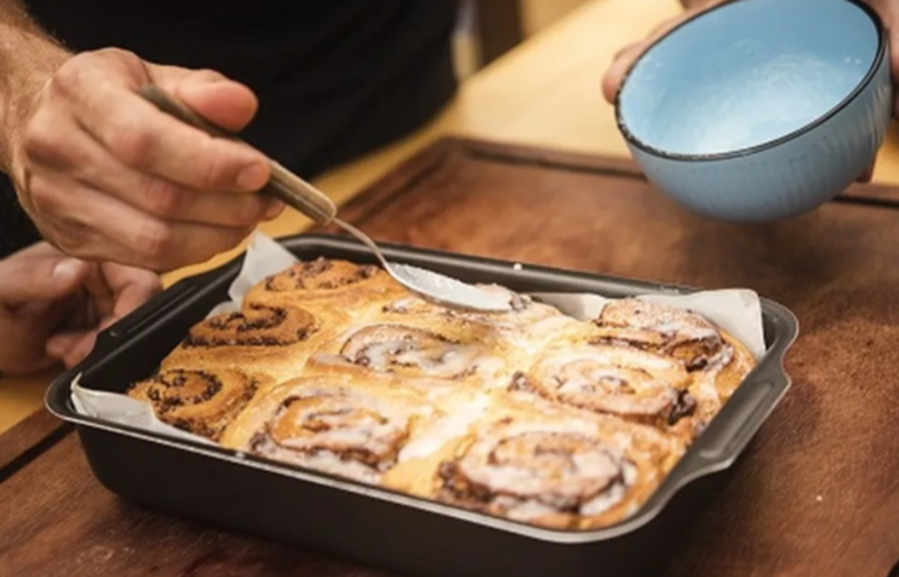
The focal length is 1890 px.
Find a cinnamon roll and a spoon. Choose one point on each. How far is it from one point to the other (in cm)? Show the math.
Cinnamon roll: pixel (551, 471), depth ~ 75.0 cm
Spoon: pixel (328, 213), depth ~ 81.0 cm
Difference across the image ~ 14.0 cm
Depth difference = 81.0 - 75.0 = 6.0 cm
Total distance = sqrt(difference across the image**2 + depth difference**2) = sqrt(14.0**2 + 6.0**2) = 15.2 cm
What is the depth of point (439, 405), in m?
0.82
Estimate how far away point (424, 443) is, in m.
0.79
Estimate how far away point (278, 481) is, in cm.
77.0
